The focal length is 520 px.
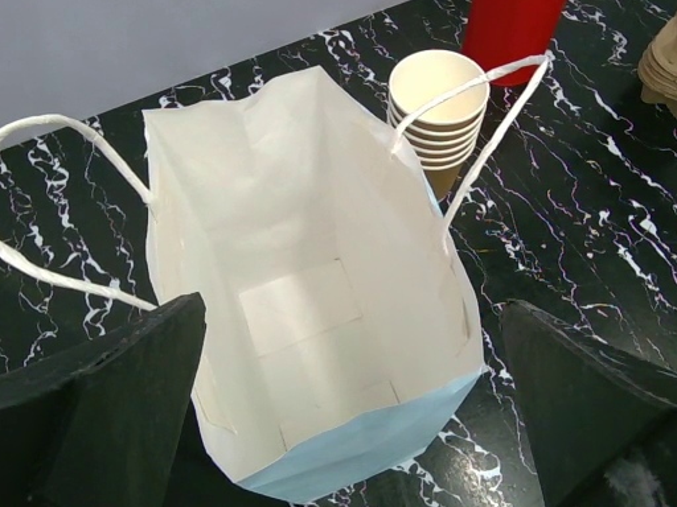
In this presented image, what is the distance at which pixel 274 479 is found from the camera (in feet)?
0.77

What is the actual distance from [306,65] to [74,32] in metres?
0.27

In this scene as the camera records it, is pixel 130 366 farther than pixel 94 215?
No

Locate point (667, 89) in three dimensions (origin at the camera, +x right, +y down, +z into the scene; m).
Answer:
(0.378, -0.190, 0.568)

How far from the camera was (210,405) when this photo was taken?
23.7 cm

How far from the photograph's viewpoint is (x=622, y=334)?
0.49 m

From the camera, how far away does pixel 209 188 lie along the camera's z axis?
0.36m

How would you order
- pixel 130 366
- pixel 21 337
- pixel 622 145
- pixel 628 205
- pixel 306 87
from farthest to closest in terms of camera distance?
pixel 622 145
pixel 628 205
pixel 21 337
pixel 306 87
pixel 130 366

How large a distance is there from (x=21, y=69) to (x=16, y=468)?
2.024 feet

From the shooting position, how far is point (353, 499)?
1.447 ft

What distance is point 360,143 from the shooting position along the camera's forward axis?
314mm

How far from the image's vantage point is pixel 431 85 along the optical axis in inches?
17.68

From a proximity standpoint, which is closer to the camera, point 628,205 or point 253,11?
point 628,205

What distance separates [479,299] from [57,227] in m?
0.46

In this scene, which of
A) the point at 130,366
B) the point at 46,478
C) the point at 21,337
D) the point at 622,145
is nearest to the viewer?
the point at 46,478

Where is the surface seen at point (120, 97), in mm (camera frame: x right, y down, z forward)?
(-270, -195, 648)

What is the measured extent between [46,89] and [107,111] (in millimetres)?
74

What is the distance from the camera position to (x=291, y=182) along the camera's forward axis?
391mm

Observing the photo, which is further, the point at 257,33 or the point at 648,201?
the point at 257,33

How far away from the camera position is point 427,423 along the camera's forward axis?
272 millimetres

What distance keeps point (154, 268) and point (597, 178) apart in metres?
0.51

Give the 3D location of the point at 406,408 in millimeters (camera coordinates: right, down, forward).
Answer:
(29, 67, 221)

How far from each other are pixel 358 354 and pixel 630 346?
0.867 ft
